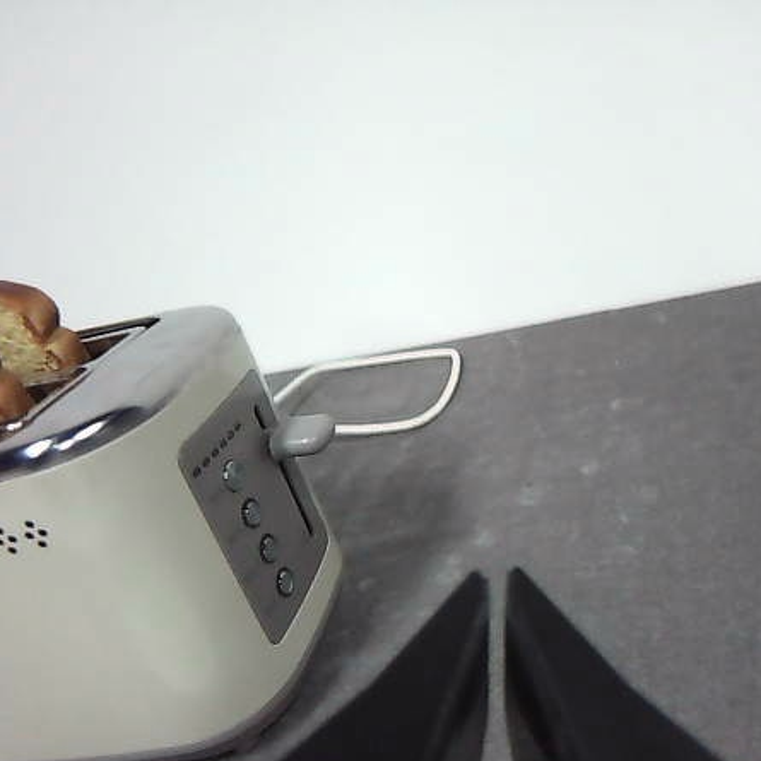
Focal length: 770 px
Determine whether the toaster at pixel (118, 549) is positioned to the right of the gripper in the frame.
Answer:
no
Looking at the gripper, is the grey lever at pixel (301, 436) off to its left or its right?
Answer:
left
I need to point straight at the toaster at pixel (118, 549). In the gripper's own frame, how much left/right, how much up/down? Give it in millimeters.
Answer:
left 149 millimetres; down 92 millimetres
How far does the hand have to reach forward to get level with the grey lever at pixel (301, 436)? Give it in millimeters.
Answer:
242 millimetres
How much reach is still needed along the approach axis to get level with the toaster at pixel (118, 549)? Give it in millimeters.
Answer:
163 millimetres
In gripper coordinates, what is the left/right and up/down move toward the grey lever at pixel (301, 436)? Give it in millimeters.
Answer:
left 94 millimetres; down 77 millimetres
